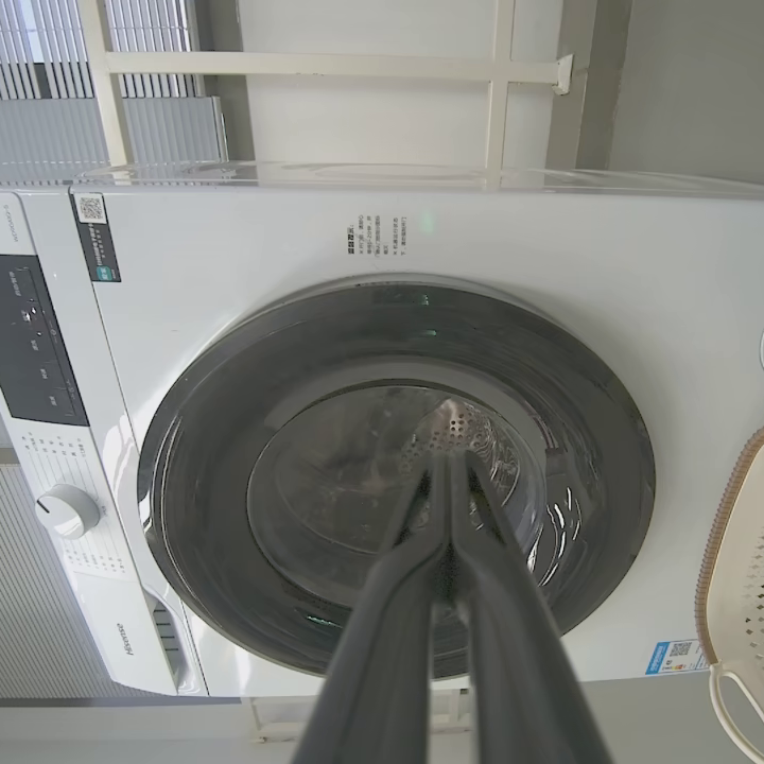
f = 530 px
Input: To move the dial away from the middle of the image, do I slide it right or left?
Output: left
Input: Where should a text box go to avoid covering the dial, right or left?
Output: right
